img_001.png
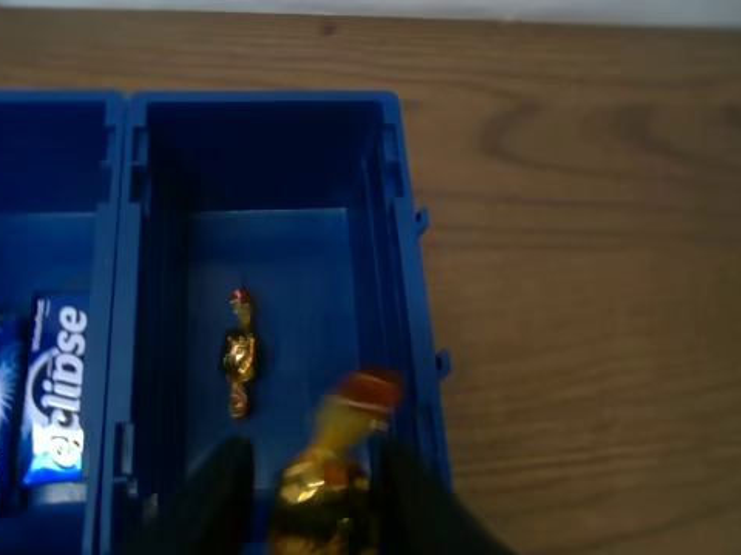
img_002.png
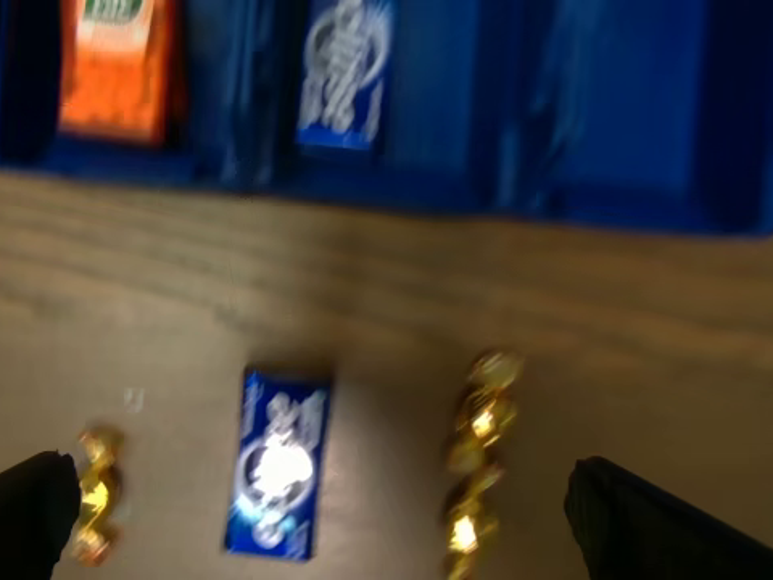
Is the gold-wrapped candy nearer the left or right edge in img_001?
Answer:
left
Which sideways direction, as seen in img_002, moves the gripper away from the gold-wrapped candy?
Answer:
right
